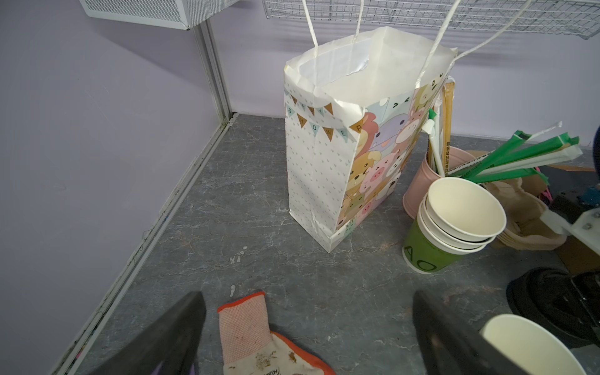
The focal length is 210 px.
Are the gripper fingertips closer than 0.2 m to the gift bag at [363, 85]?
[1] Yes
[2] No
2

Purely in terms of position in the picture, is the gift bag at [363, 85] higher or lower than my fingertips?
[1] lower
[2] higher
2

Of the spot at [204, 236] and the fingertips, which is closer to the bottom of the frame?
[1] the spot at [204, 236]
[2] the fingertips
2

